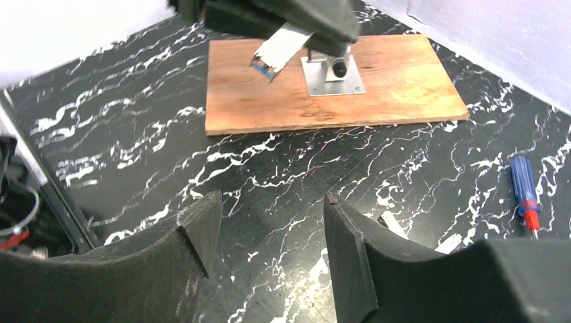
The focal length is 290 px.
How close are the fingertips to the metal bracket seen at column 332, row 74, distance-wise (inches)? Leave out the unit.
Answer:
15.4
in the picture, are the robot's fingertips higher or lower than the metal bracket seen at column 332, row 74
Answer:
lower
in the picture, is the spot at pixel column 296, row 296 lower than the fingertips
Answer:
yes
